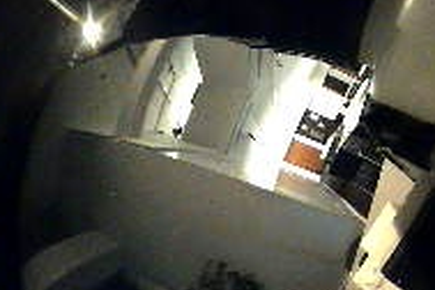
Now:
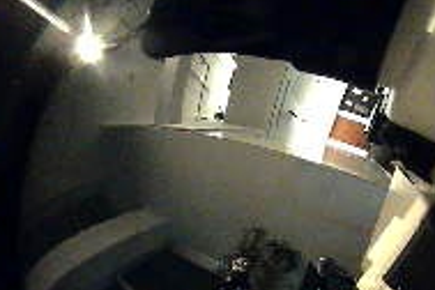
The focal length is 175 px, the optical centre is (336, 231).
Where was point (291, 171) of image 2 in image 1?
[251, 197]
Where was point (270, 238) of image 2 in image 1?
[232, 269]
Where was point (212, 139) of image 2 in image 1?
[174, 160]
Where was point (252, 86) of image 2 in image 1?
[214, 105]
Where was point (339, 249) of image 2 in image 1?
[303, 281]
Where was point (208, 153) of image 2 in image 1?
[168, 175]
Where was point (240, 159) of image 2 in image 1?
[202, 186]
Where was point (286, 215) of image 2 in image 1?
[249, 245]
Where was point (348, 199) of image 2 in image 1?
[312, 229]
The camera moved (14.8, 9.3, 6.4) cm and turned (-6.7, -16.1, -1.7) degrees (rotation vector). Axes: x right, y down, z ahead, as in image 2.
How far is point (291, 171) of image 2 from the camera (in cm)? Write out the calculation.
Same point in image 1: (251, 197)
Lens distortion: too large to triangulate
Depth ≈ 171.4 cm
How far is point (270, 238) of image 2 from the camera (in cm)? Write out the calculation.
Same point in image 1: (232, 269)
Lens distortion: too large to triangulate
Depth ≈ 207.5 cm
